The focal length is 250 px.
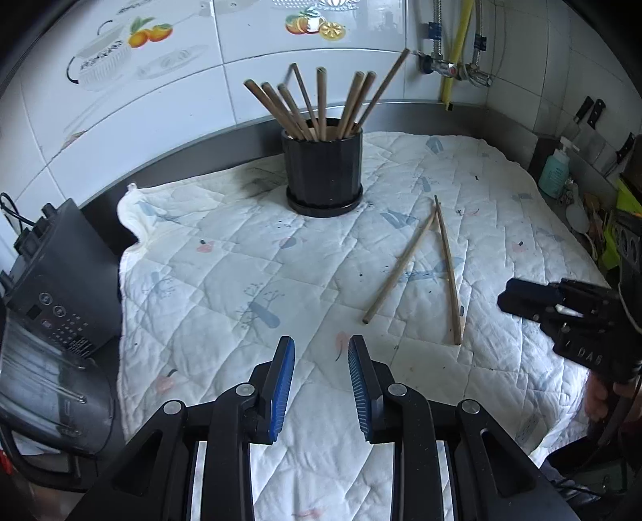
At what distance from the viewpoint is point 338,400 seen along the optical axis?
0.627 ft

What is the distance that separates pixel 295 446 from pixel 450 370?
6.04 inches

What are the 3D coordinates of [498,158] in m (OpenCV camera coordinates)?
(0.419, -0.285, 0.420)

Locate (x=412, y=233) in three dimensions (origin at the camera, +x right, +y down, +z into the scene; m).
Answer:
(0.119, -0.060, 0.305)

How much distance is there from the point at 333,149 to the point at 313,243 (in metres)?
0.117

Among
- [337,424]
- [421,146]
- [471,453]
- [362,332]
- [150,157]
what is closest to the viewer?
[471,453]

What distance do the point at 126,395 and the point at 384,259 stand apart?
1.113 feet

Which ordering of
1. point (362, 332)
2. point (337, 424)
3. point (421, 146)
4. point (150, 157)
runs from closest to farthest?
1. point (337, 424)
2. point (362, 332)
3. point (150, 157)
4. point (421, 146)

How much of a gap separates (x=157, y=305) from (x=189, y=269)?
64mm

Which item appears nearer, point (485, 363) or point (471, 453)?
point (471, 453)

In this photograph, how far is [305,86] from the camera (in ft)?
1.022

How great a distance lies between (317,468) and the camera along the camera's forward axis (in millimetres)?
156

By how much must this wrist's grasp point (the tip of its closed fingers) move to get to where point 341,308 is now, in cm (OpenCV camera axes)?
(2.0, -0.5, 11.4)

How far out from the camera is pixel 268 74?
0.895ft

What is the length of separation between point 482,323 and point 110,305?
1.457 ft

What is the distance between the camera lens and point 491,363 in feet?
0.633

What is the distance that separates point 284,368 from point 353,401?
4.85 inches

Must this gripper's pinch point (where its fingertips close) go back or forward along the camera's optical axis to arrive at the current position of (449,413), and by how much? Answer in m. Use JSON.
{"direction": "back", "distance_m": 0.063}

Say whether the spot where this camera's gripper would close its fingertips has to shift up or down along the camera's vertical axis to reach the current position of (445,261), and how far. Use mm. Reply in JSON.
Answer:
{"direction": "up", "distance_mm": 55}

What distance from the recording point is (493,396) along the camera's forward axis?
0.567 ft

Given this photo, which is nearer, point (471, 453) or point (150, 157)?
point (471, 453)

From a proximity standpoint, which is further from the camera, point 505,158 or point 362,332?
point 505,158

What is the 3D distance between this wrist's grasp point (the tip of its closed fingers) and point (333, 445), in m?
0.108

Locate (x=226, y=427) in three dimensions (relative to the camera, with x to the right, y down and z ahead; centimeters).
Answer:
(-2.8, 4.3, 5.8)

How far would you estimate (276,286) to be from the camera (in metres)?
0.265

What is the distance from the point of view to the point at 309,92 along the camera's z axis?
32.2 centimetres

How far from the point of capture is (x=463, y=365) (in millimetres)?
197
